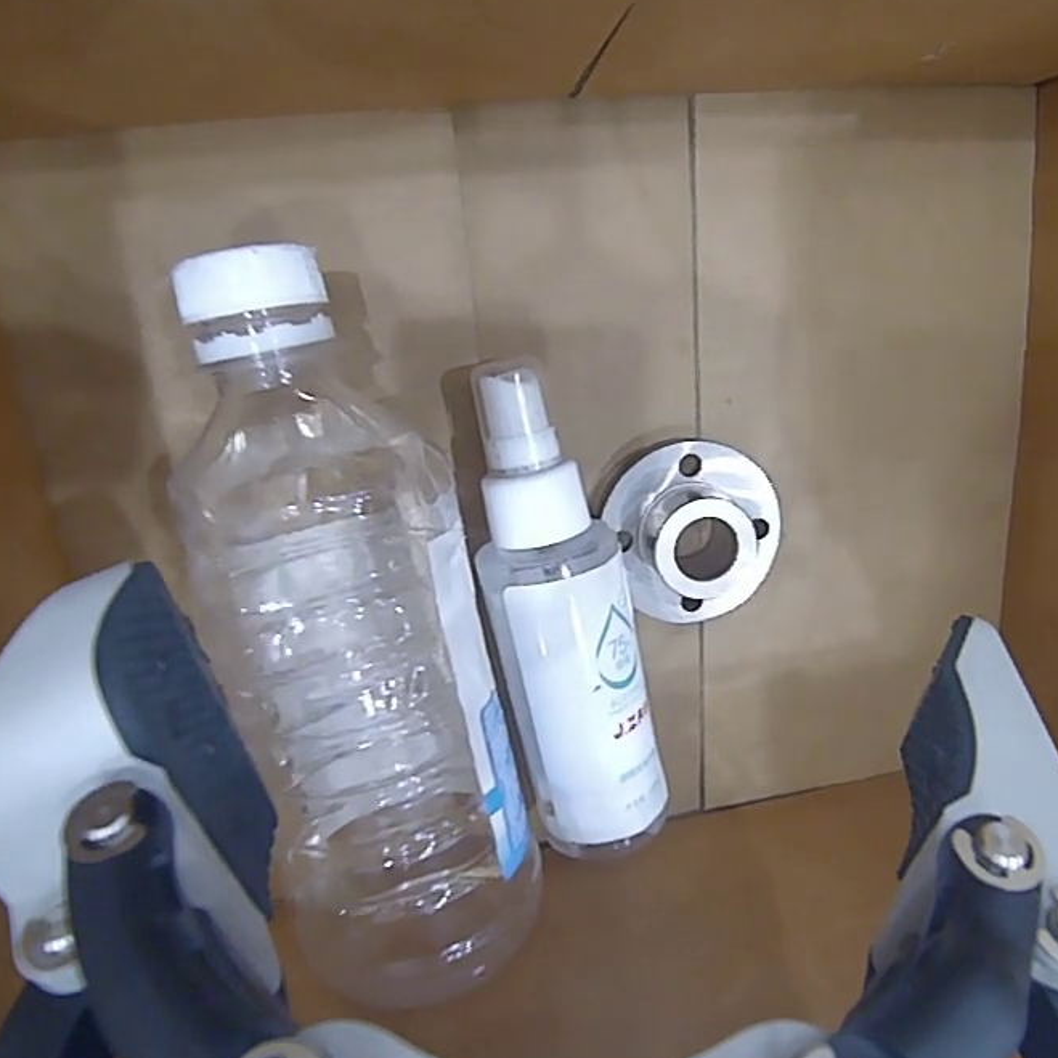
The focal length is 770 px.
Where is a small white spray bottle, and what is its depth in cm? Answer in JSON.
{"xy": [554, 578], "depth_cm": 19.7}
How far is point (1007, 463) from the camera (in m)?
0.25
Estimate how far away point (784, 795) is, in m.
0.28
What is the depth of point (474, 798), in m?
0.20
